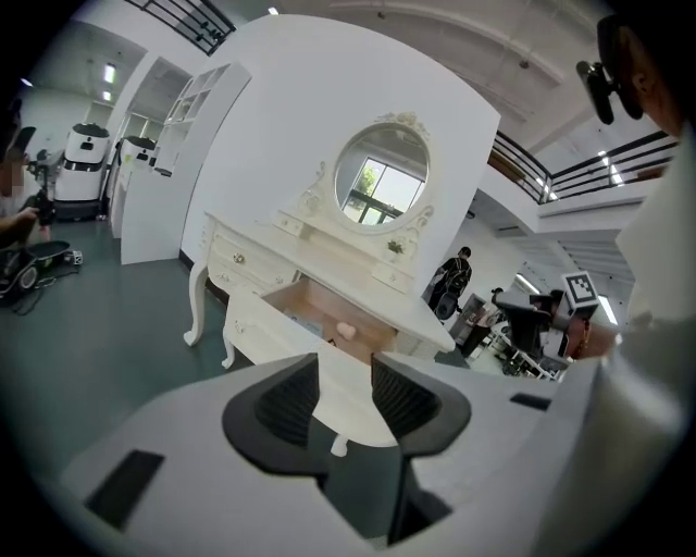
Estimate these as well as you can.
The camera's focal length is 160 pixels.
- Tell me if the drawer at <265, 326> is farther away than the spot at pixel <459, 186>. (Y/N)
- N.
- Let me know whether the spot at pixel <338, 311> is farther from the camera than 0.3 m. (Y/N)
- Y.
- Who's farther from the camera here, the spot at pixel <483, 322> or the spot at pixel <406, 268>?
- The spot at pixel <483, 322>.
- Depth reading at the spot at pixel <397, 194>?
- Roughly 0.757 m.
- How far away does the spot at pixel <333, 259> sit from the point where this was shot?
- Roughly 0.670 m.
